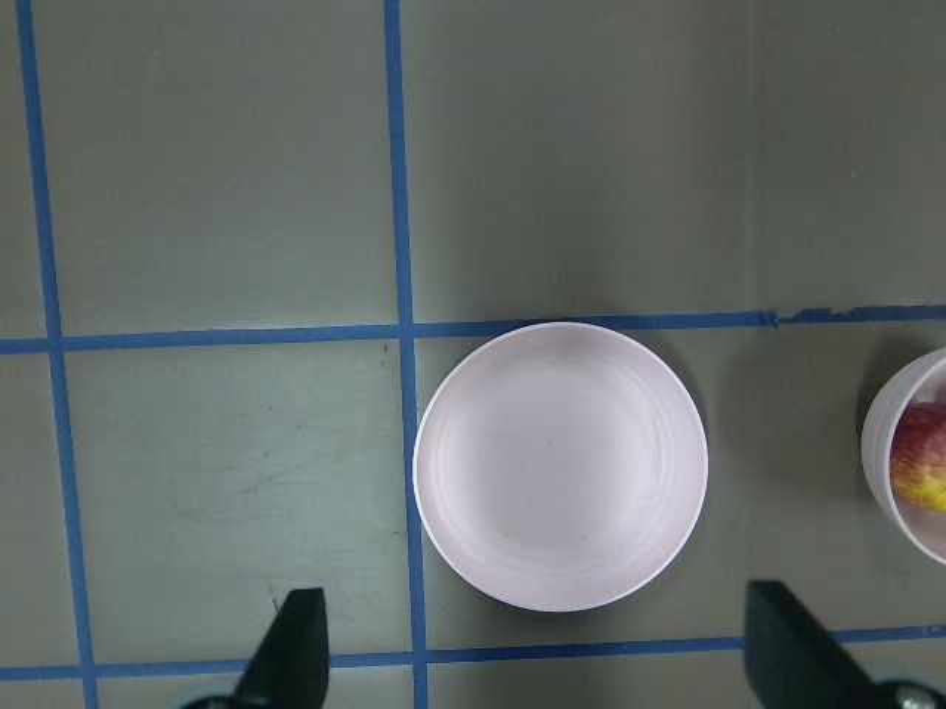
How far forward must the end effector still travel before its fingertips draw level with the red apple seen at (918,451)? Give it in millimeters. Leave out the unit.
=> 268
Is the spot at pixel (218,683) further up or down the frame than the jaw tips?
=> Down.
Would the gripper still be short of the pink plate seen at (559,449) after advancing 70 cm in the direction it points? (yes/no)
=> No.
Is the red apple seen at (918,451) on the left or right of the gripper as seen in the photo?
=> right
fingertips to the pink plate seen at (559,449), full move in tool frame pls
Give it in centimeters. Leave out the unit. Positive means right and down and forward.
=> +4.5, +4.2, +31.9
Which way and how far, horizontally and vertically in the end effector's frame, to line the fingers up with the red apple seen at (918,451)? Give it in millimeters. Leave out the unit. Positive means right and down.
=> +266, +31
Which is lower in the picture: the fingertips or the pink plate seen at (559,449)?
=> The fingertips.
